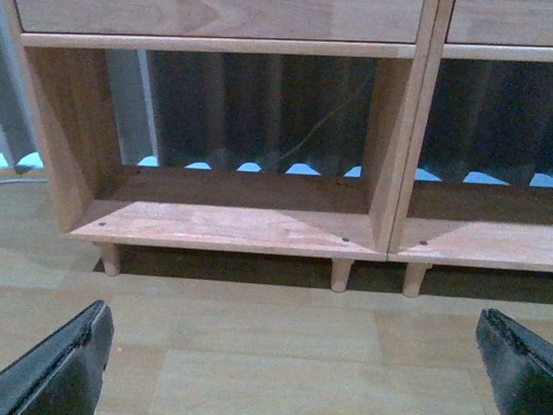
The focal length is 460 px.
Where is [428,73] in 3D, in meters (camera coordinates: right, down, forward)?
(0.203, -0.178, 0.631)

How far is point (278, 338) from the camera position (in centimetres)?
78.0

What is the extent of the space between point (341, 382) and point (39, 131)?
62.6 centimetres

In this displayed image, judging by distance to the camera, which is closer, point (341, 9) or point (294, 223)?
point (341, 9)

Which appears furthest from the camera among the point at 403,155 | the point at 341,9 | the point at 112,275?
the point at 112,275

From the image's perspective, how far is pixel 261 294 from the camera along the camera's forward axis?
34.13 inches

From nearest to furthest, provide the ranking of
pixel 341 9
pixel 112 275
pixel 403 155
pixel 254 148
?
1. pixel 341 9
2. pixel 403 155
3. pixel 112 275
4. pixel 254 148

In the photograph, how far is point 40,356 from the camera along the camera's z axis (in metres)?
0.077

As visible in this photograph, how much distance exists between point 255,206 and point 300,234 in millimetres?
119

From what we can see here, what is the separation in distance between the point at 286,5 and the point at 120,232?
48.8 centimetres

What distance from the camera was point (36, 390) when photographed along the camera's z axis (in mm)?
70

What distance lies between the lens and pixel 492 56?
2.025ft

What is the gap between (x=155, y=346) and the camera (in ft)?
2.455

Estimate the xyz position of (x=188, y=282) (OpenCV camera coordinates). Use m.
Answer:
(-0.171, 0.146, 0.883)

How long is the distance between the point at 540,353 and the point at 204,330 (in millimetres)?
746

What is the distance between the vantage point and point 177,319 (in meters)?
0.802

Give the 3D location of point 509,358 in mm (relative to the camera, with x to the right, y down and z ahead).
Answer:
(46, 30, 92)

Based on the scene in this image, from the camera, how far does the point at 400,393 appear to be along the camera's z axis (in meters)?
0.704

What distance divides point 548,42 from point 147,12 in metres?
0.527

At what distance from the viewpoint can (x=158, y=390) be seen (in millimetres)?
678

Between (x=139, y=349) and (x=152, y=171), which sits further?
(x=152, y=171)

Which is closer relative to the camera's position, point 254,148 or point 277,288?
point 277,288

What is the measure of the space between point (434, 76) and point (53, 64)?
57.8 cm
